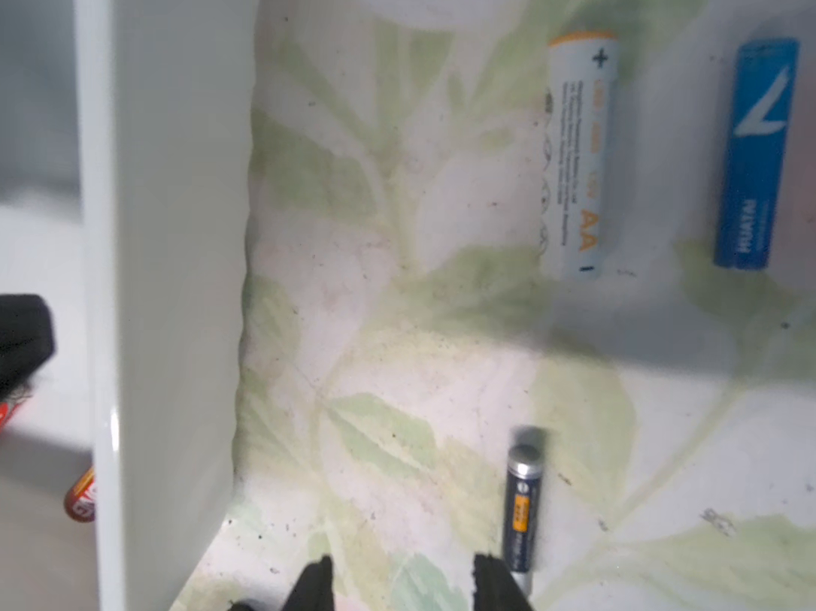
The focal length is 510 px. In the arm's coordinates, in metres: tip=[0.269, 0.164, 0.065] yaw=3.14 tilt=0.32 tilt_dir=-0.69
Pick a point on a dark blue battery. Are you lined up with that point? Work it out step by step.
Dark blue battery: at (521, 510)
Going straight down, the gripper lands at: (438, 428)
Error right in the image ≈ 0.024 m
Error up in the image ≈ -0.015 m
Image right, in the arm's axes = (cos(yaw), sin(yaw)) = (cos(3.14), sin(3.14)) = (-1.000, 0.002)
Image up, in the arm's axes = (-sin(yaw), cos(yaw)) = (-0.002, -1.000)
Move = error right * image right + error up * image up = 0.024 * (-1.000, 0.002) + (-0.015) * (-0.002, -1.000) = (-0.024, 0.015) m
Goal = tip + move = (0.269, 0.164) + (-0.024, 0.015) = (0.245, 0.179) m
Length of the move = sqrt((-0.024)^2 + 0.015^2) = 0.028 m
Lined up (within 0.02 m)? 0.028 >= 0.02, so no
